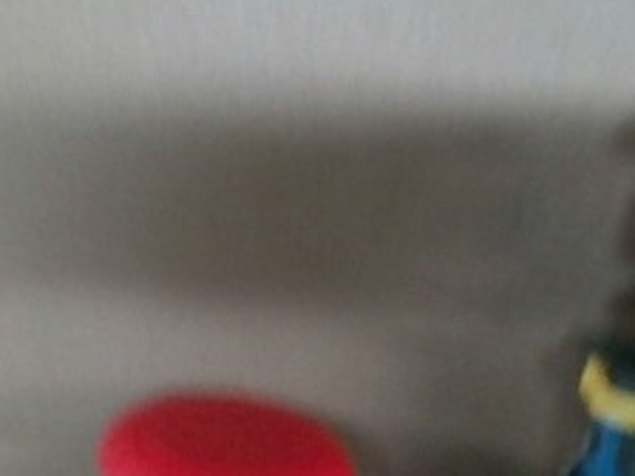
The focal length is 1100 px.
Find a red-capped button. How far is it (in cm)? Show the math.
Location: (225, 471)
Opposite edges: (103, 473), (352, 473)
Size in the image = 352 - 103 = 249 px
Actual size ≈ 3.8 cm
Distance = focal length * actual size / size in the image = 1100 * 3.8 / 249 = 16.8 cm
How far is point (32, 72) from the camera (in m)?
0.175
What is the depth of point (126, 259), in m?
0.180
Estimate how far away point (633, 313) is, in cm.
17.5
